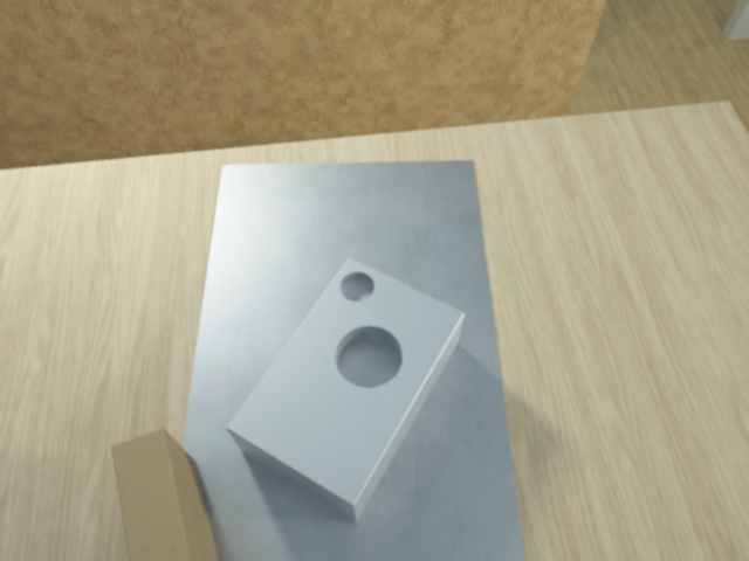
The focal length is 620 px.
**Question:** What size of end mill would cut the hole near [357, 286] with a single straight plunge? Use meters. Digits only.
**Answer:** 0.022

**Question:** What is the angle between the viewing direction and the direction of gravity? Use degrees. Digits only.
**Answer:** 31

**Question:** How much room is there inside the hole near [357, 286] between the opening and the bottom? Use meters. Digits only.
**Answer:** 0.009

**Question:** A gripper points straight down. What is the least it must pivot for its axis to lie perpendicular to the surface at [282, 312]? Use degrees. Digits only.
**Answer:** 0

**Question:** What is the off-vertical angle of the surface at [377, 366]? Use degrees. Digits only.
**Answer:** 90

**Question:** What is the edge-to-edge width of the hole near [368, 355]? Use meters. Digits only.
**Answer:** 0.040

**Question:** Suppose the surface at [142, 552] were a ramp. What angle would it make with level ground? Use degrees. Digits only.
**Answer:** 0

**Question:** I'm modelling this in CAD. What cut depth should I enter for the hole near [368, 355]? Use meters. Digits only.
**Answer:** 0.020

